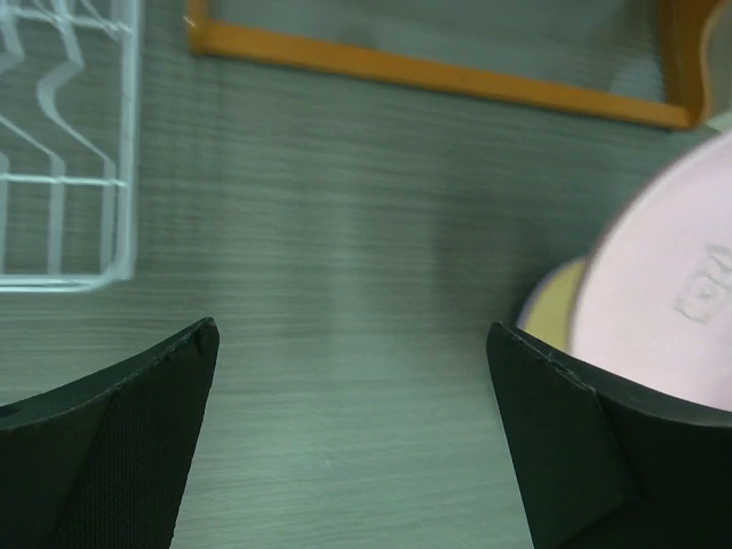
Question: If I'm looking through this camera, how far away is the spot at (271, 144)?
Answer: 13.5 in

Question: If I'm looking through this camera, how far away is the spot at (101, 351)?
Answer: 11.5 in

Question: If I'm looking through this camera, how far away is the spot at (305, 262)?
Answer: 13.4 in

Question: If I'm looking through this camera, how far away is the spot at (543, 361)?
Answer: 4.2 in

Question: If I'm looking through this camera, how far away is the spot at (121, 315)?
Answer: 11.8 in

